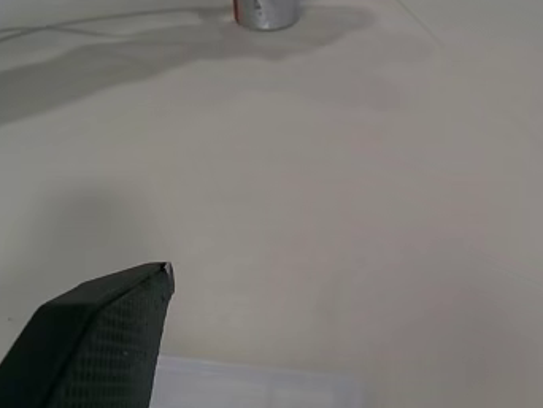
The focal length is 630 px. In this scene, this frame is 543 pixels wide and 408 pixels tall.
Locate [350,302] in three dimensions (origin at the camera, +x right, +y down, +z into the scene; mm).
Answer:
(37, 45, 291)

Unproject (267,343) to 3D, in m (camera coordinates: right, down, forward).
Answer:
(-0.001, 0.060, 0.273)

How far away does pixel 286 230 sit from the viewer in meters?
0.33

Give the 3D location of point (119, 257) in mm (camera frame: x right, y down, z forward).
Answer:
(-72, 26, 315)

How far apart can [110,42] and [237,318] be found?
0.29 metres

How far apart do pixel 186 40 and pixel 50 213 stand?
8.31 inches

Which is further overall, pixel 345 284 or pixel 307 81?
pixel 307 81

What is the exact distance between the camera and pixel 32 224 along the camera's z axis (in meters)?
0.34

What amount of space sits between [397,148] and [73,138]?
0.20m

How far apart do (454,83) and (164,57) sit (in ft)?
0.70

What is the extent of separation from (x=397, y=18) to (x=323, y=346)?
1.171 feet

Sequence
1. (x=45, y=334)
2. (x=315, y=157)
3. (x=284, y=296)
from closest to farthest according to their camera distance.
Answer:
(x=45, y=334), (x=284, y=296), (x=315, y=157)

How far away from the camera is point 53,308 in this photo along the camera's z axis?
8.0 centimetres

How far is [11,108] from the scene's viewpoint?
423 mm

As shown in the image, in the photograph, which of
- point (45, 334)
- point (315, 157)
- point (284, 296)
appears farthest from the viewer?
point (315, 157)

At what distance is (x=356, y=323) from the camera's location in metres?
0.28

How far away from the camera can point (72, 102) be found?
430 mm

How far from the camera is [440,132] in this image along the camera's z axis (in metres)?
0.40

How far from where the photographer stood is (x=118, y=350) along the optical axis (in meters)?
0.08

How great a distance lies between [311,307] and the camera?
0.29 m

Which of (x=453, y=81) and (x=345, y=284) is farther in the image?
(x=453, y=81)

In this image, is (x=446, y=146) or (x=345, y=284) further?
(x=446, y=146)

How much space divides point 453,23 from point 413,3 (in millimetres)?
48
